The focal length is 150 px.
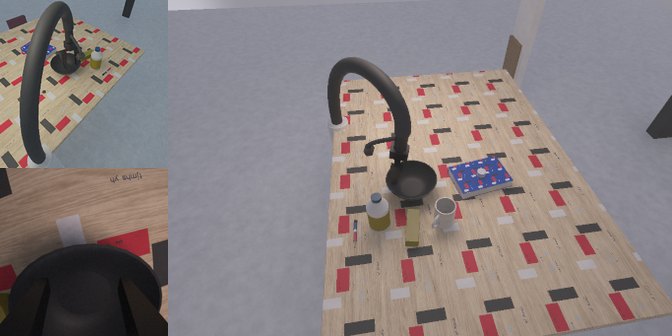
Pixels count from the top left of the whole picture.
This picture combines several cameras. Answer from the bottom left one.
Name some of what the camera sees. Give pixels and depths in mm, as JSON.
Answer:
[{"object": "bowl", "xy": [86, 293], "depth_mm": 204}]

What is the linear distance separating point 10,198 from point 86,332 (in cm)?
21.5

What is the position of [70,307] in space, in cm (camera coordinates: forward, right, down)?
(21.1, -2.0, 8.1)

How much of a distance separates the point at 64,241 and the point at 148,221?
0.354 feet

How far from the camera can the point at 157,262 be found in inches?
7.94

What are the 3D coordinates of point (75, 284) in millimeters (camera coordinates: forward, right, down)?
(198, -12, 43)

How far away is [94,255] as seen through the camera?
16.8 centimetres

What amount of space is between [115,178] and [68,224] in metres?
0.077

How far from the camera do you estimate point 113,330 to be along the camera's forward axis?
206 mm

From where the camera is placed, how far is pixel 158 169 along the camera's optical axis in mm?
158

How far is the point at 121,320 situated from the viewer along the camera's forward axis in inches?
8.09

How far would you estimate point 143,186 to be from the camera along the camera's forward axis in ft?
0.542

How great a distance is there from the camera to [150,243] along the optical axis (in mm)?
191

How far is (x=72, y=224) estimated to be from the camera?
6.92 inches
